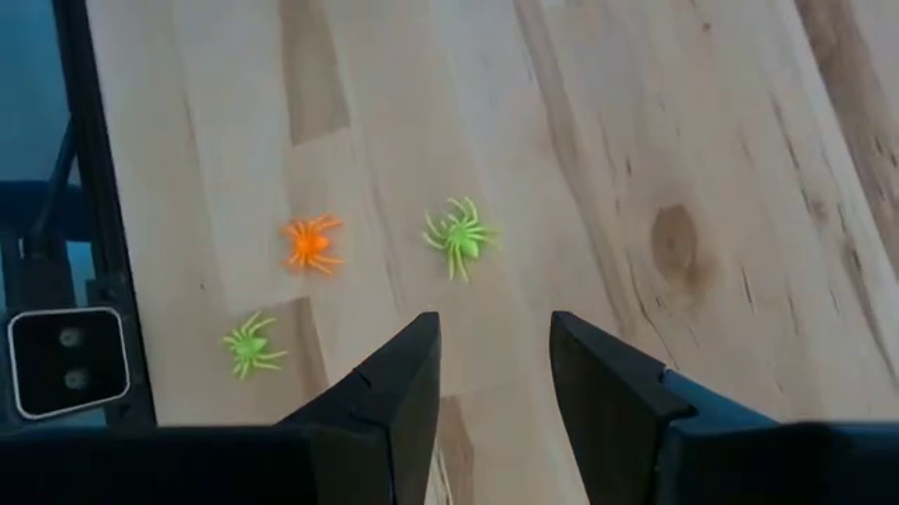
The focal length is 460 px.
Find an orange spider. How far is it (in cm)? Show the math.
Position in the image: (304, 232)
Opposite edges: (311, 220), (311, 267)
Size in pixels = 267 − 220 = 47 px
Physical size ≈ 2.1 cm
Depth = focal length × physical size / size in pixels = 460 × 2.1 / 47 = 20.6 cm
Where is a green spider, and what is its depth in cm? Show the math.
Position in the image: (245, 341)
Opposite edges: (246, 321), (261, 368)
Size in pixels = √((261 − 246)² + (368 − 321)²) = 49 px
Physical size ≈ 2.3 cm
Depth = focal length × physical size / size in pixels = 460 × 2.3 / 49 = 21.6 cm
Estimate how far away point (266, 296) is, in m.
0.211
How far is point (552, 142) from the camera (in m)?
0.186
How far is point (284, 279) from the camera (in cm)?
21.0
